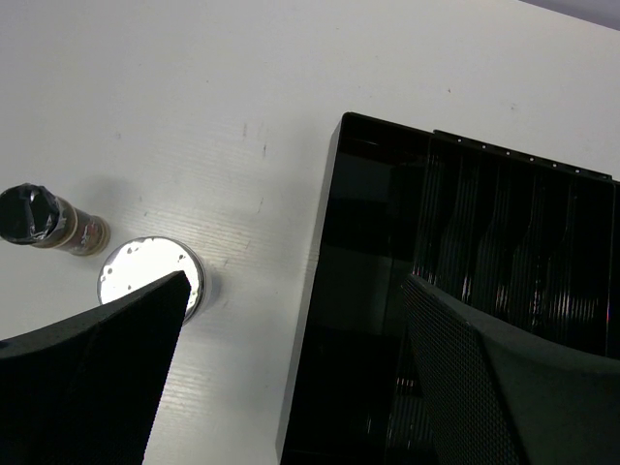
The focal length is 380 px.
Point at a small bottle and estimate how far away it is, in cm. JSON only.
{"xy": [37, 218], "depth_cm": 24.7}
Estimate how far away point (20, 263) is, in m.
0.335
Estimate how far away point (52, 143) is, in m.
0.351
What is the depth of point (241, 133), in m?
0.382
